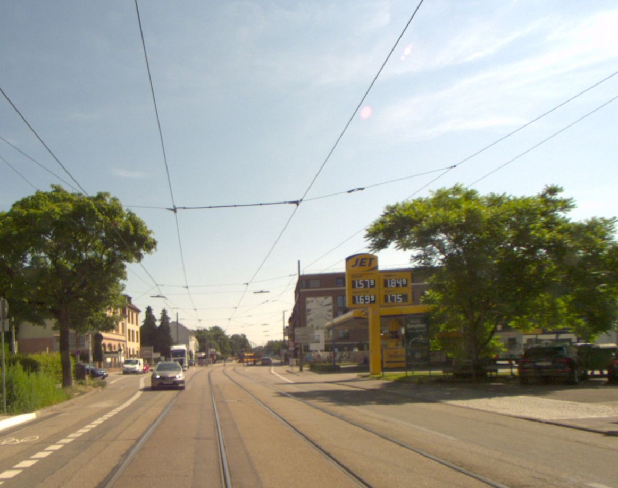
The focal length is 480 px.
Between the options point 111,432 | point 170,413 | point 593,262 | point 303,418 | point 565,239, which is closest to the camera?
point 111,432

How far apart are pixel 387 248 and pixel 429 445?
16.4 metres

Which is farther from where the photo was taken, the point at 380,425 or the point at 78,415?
the point at 78,415

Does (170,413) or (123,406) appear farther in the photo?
(123,406)

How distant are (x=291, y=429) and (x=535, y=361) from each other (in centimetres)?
1347

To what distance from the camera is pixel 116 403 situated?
16.7 metres

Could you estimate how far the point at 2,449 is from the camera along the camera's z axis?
7870mm

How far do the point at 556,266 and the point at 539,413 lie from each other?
9.25m

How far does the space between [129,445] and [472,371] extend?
60.6 ft

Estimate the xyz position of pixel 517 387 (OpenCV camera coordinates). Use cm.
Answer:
(822, 597, 2124)

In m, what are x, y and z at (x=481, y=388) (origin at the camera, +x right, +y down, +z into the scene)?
(6.83, 6.00, 21.02)

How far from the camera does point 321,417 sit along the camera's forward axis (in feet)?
41.4

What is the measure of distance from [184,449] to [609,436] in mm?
8078

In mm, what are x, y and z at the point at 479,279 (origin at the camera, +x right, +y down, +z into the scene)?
(7369, 1882, 24500)

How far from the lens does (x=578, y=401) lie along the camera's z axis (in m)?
15.7

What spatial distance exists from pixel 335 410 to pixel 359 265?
18777 mm

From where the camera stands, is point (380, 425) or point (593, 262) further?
point (593, 262)

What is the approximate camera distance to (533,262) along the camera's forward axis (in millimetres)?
26211

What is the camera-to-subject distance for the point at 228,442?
29.0 ft

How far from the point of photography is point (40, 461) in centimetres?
700

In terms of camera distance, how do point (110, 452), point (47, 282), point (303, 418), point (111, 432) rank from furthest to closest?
point (47, 282) > point (303, 418) > point (111, 432) > point (110, 452)

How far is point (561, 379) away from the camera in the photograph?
797 inches

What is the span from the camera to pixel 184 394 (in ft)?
67.4
